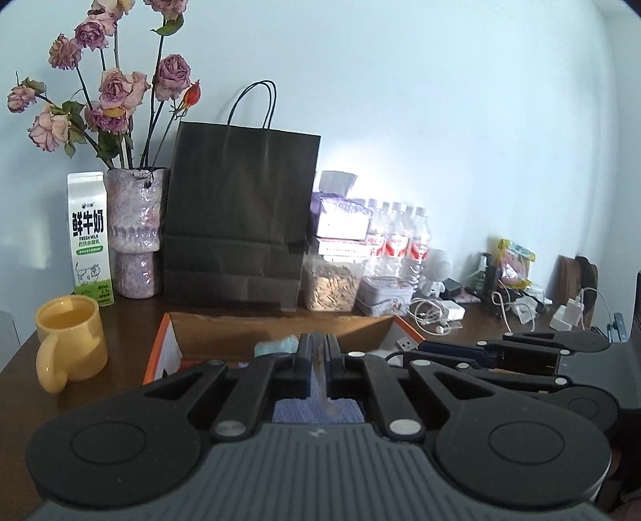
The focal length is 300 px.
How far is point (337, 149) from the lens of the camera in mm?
611

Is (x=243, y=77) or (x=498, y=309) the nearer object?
(x=243, y=77)

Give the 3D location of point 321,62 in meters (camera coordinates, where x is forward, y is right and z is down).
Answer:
(0.537, 0.007, -0.442)

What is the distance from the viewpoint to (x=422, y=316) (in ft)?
2.042

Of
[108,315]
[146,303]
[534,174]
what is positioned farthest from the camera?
[534,174]

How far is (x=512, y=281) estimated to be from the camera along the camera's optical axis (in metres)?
0.815

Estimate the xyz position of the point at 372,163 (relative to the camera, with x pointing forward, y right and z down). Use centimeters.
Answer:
(64.0, 12.2, -23.4)

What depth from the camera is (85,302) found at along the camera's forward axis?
309 mm

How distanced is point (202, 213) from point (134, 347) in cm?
25.2

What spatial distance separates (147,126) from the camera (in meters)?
0.475

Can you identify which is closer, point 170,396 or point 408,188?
point 170,396

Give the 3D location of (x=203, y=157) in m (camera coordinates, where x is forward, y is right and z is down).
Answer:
(0.463, -0.196, -0.188)

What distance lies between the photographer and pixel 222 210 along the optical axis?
0.496 m

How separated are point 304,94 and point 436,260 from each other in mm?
496

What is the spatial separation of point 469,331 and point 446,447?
631 mm

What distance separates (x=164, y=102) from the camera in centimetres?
47.5

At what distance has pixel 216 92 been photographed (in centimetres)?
50.5

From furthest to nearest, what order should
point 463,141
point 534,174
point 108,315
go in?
point 534,174 → point 463,141 → point 108,315

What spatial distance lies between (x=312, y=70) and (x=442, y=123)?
0.348 meters

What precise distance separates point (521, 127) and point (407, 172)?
494mm

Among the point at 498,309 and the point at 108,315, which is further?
the point at 498,309

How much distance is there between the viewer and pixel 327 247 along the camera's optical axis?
0.511m

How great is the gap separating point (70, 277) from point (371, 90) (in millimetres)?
824
